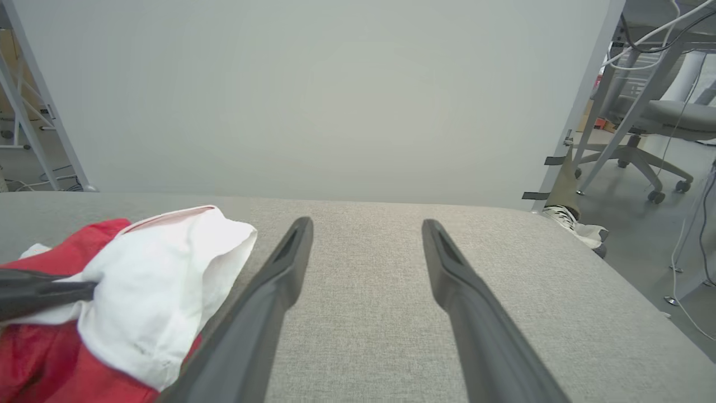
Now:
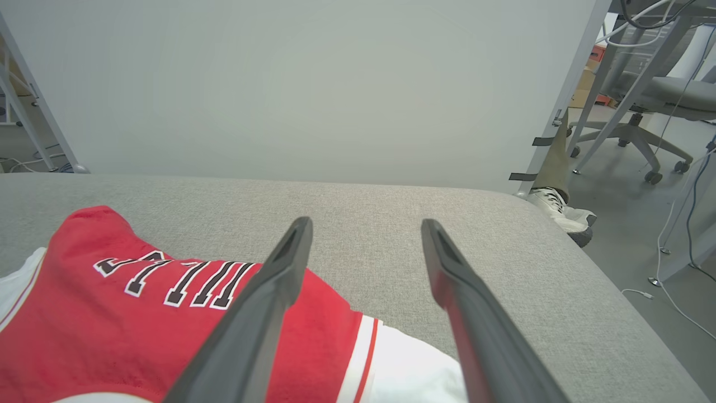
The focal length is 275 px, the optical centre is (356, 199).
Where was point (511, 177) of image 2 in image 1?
[524, 196]
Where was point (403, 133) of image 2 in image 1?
[417, 153]
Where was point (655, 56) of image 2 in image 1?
[650, 80]
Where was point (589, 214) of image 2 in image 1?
[601, 228]
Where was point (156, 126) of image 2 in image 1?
[172, 147]
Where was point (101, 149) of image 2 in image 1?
[113, 169]
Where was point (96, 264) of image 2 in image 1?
moved
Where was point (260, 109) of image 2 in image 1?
[277, 130]
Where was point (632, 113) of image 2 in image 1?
[630, 135]
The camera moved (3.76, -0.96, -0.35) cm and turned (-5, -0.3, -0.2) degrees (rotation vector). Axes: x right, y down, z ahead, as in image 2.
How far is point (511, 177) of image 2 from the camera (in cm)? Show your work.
Match in image 1: (524, 196)
Lens distortion: small
Corrected for the turn = (524, 196) rotated by (5, 0.3, 0.2) degrees = (527, 172)
Shift in x = 527 - 511 = 16 px
Pixels from centre = 527 - 356 = 171 px
Depth = (focal length * move right - pixels from centre * move ahead) / shift = (275 * 3.76 - 171 * (-0.35)) / 16 = (1034 - (-59.85)) / 16 = 1093.85 / 16 = 68.4 cm
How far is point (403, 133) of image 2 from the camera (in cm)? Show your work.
Match in image 1: (417, 153)
Lens distortion: small
Corrected for the turn = (417, 153) rotated by (5, 0.3, 0.2) degrees = (420, 128)
Shift in x = 420 - 403 = 17 px
Pixels from centre = 420 - 356 = 64 px
Depth = (focal length * move right - pixels from centre * move ahead) / shift = (275 * 3.76 - 64 * (-0.35)) / 17 = (1034 - (-22.4)) / 17 = 1056.4 / 17 = 62.1 cm
